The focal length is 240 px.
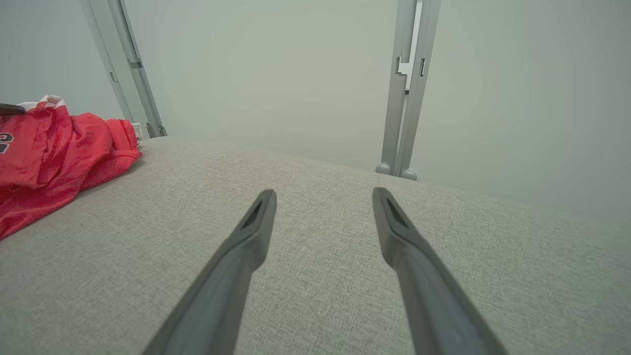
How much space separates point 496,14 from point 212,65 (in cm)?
77.4

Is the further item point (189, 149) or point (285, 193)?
point (189, 149)

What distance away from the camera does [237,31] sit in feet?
2.298

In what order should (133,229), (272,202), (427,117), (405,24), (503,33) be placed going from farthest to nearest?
(427,117) → (405,24) → (503,33) → (133,229) → (272,202)

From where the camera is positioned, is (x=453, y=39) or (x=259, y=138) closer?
(x=453, y=39)

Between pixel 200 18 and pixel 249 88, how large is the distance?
0.841ft

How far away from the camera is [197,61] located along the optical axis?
0.826 meters

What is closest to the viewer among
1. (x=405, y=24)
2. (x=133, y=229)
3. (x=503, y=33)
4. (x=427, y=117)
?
(x=133, y=229)

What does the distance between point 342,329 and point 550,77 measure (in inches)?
22.06

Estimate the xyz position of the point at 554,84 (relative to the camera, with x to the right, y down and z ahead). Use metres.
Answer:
(0.436, -0.167, 0.423)

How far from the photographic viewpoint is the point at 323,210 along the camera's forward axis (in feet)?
0.887

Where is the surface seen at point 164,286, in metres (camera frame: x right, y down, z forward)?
(-0.121, 0.088, 0.192)

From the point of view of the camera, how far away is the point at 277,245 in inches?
8.85

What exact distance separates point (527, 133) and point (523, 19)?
0.686 ft

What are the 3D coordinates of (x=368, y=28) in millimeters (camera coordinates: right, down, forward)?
(118, -331, 539)

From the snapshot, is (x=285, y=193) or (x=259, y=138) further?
(x=259, y=138)

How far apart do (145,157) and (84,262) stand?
0.256m

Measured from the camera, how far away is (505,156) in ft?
1.677

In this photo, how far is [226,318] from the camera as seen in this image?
6.1cm

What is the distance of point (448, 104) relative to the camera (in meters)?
0.524

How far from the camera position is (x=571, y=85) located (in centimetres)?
41.2

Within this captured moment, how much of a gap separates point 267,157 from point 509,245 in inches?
13.35

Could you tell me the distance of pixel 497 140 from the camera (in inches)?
19.98
